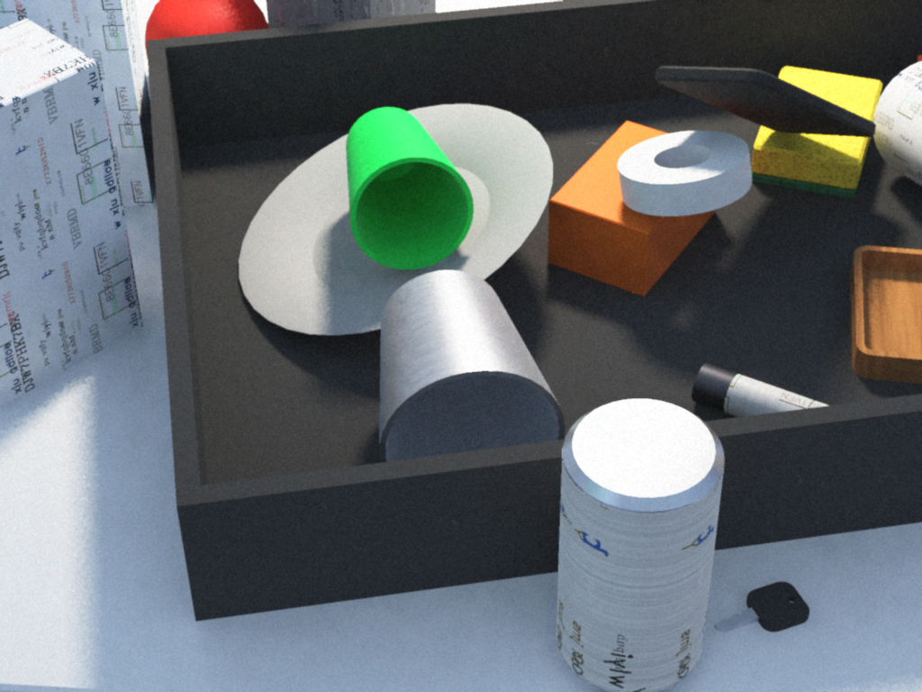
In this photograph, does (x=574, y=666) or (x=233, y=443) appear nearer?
(x=574, y=666)

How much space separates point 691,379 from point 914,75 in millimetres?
248

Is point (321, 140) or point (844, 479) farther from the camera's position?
point (321, 140)

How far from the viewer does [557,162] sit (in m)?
1.080

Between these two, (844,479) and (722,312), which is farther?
(722,312)

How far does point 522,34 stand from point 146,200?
0.253m

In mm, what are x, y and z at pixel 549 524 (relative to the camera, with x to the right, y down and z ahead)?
(41, 82, 803)

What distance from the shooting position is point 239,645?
0.793m

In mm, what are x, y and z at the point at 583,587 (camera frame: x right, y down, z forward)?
(51, 101, 734)

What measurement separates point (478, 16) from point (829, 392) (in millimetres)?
331

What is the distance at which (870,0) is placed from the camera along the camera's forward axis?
111.4cm

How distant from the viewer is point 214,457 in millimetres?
883

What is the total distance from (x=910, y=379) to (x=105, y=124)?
0.436 m

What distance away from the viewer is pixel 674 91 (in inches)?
44.61

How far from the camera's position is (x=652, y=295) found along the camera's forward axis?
3.211 ft

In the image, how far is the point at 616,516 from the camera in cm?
69.6

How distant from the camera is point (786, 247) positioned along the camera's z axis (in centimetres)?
101.1

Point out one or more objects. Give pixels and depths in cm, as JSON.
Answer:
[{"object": "sponge", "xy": [818, 152], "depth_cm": 103.8}, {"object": "box", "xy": [610, 226], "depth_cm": 96.0}]
